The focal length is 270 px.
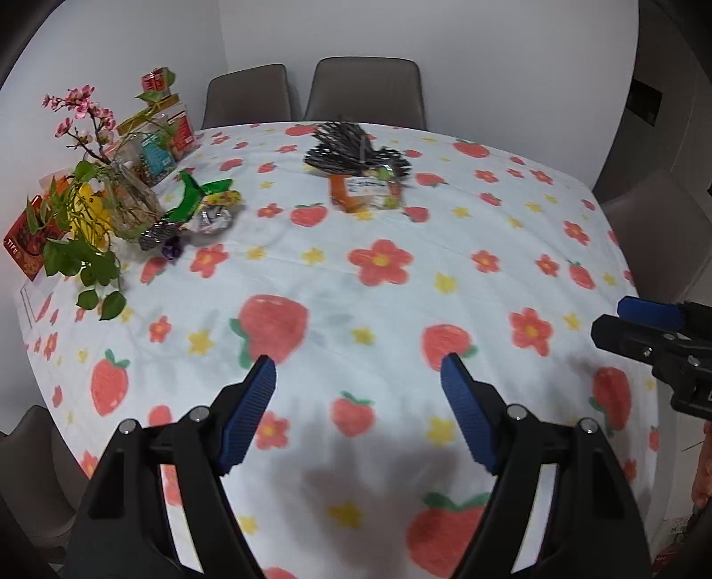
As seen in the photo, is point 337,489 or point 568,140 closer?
point 337,489

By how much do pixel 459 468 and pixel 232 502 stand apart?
0.183 meters

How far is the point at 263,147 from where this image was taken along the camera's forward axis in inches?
19.64

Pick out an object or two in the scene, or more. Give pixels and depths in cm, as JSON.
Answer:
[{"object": "crumpled silver wrapper", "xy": [214, 218], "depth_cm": 29.8}, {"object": "strawberry-print tablecloth", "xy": [383, 312], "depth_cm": 25.7}, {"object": "green wrapper", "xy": [196, 196], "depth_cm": 27.6}]

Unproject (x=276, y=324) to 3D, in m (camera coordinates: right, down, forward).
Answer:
(-0.077, 0.034, 0.251)

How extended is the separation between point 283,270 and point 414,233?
16.1 centimetres

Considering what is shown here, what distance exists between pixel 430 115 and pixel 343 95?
0.349 m

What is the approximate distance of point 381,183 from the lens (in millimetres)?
335

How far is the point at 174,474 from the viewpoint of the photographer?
0.521ft

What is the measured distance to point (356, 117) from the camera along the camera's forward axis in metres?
0.850

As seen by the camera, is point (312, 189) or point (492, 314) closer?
point (492, 314)

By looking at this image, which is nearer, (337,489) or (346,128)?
(337,489)

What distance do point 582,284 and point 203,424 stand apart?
400mm

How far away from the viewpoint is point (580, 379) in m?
0.198

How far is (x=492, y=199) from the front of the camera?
0.368 m

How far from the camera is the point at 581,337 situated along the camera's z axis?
226 millimetres

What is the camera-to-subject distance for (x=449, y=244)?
12.16 inches

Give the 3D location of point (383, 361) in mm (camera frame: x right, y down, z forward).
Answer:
(23, 62, 228)
